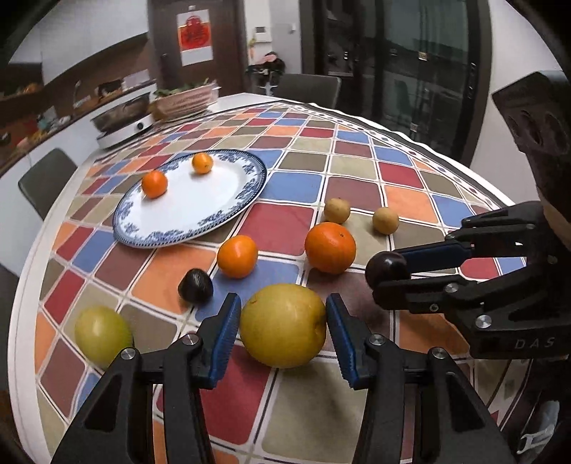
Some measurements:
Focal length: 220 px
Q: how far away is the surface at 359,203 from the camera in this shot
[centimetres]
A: 23.7
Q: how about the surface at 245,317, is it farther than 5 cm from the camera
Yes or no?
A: yes
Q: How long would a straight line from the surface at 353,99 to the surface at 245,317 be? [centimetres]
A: 186.4
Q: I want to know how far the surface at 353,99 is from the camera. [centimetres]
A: 142.1
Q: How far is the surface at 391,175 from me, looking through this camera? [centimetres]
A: 28.5
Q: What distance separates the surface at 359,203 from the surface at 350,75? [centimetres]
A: 242.5
